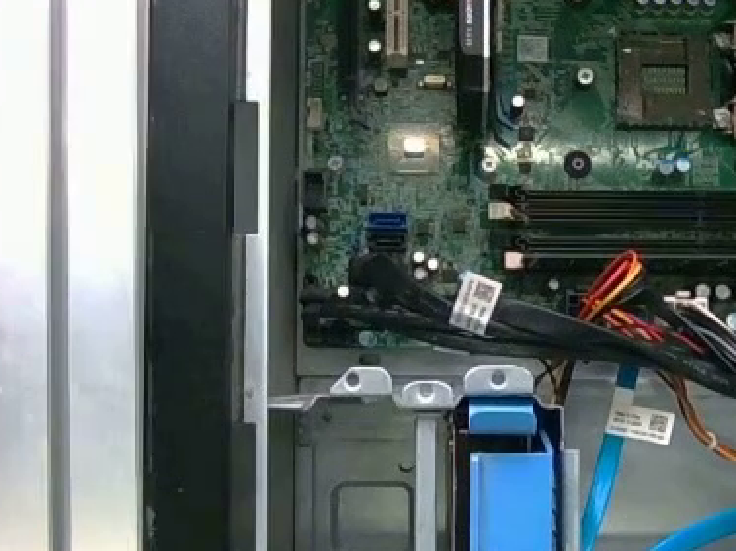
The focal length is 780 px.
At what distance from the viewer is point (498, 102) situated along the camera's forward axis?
338mm

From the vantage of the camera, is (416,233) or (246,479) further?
(416,233)

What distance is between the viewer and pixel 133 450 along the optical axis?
1.177 feet

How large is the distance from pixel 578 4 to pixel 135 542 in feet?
1.018

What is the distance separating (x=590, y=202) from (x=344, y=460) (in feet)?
0.509

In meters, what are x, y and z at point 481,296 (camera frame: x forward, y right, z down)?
(0.257, 0.038, 0.007)

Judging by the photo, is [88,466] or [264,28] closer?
[264,28]

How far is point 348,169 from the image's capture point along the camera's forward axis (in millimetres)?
345

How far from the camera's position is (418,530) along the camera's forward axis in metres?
0.191

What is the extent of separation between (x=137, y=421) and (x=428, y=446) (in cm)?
20.6

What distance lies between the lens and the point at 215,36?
0.628 ft

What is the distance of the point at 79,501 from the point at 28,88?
0.620ft

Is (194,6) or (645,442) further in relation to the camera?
(645,442)

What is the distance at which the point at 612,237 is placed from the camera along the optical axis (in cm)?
32.4

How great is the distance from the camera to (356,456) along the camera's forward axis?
34.2 cm

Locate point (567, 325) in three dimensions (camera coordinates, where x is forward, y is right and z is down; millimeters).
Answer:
(254, 67, 17)

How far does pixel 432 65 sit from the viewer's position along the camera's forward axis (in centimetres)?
34.7

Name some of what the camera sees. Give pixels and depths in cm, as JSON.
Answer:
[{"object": "disk", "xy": [506, 479], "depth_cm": 18.7}]
